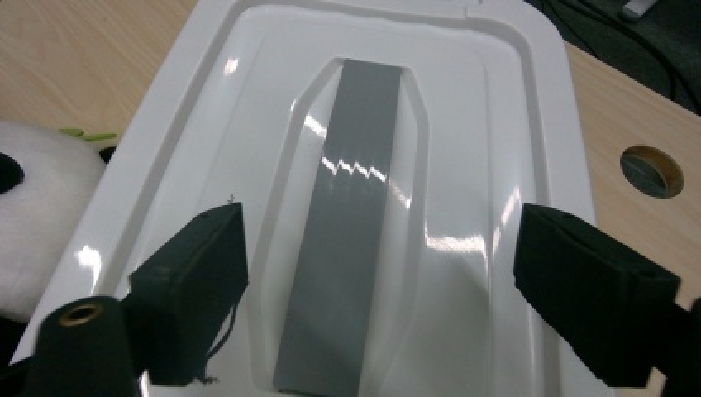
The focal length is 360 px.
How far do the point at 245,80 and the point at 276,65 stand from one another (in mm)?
16

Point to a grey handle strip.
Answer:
(352,232)

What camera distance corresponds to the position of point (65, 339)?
5.4 centimetres

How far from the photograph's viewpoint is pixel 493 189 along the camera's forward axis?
0.137 meters

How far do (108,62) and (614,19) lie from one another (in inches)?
64.15

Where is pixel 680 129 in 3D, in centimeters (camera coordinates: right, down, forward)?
(28.9, -6.1, 31.1)

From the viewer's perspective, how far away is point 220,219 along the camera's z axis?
3.30 inches

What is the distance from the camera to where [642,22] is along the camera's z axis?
1.298m

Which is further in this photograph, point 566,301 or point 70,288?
point 70,288

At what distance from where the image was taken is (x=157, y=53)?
1.063 ft

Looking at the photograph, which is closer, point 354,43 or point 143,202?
point 143,202

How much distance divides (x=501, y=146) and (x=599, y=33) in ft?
4.942

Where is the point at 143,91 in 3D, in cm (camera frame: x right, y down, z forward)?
(-17.7, -9.3, 30.6)

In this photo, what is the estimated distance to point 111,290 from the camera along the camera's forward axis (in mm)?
115

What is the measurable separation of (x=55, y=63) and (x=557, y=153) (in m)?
0.399

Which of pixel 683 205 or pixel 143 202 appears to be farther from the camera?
pixel 683 205

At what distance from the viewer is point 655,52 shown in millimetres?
1237

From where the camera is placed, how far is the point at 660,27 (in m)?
1.291
